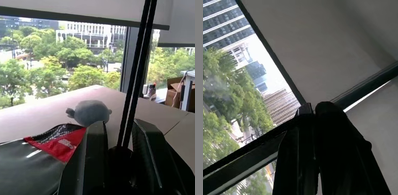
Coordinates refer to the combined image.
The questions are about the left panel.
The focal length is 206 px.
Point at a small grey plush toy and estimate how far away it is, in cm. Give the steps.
Pixel: (89, 112)
Opposite edges: (69, 117), (108, 108)
Span in the image = sqrt((108 - 69)**2 + (117 - 108)**2) = 40 px
True span ~ 8.8 cm
Depth = focal length * true span / span in the image = 206 * 8.8 / 40 = 45.3 cm
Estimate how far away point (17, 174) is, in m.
0.302
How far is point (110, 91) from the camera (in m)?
0.755
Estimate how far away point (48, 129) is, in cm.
45.0
